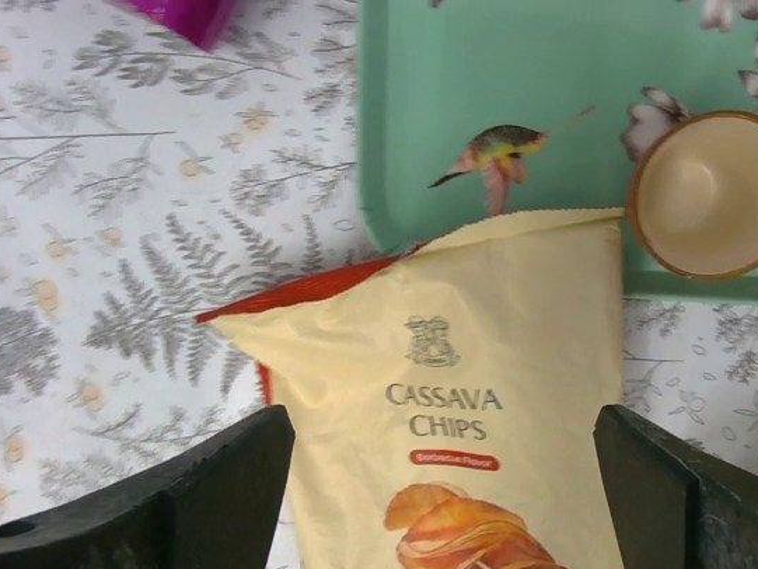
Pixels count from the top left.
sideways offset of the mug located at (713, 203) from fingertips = Right 11 centimeters.
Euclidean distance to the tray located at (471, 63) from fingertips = 20 centimeters.
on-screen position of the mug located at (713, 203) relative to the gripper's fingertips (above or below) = Above.
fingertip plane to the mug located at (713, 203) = 11 centimeters.
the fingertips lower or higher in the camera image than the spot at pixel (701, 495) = Higher.
